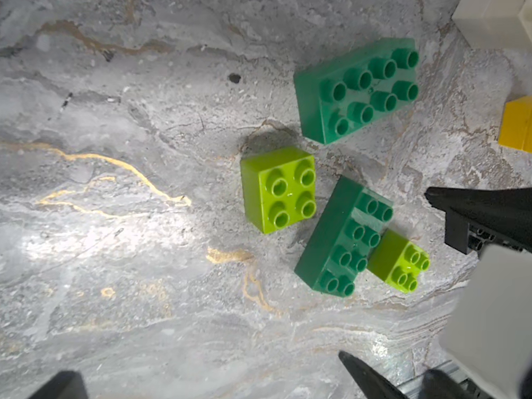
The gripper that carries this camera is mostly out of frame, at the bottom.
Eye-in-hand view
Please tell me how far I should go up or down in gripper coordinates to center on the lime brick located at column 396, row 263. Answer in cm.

5.7 cm down

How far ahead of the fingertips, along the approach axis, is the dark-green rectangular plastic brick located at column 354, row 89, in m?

0.106 m

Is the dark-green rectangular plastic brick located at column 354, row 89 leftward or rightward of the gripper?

Right

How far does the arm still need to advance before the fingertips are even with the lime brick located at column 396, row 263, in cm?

12.8 cm

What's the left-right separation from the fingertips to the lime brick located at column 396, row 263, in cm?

9.4 cm right

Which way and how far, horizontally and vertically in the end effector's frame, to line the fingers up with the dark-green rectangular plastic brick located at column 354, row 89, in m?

0.046 m right, 0.054 m up

